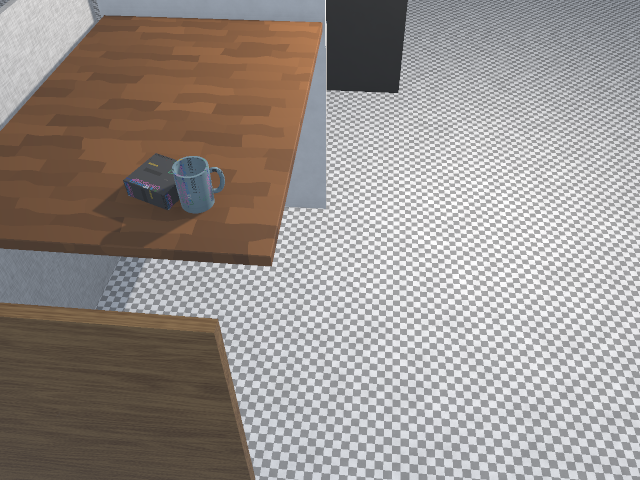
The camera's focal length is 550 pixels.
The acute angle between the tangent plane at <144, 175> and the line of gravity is 90 deg.
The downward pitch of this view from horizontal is 45 deg.
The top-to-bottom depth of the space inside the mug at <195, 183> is 9.1 cm.
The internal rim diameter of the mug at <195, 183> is 6.3 cm.
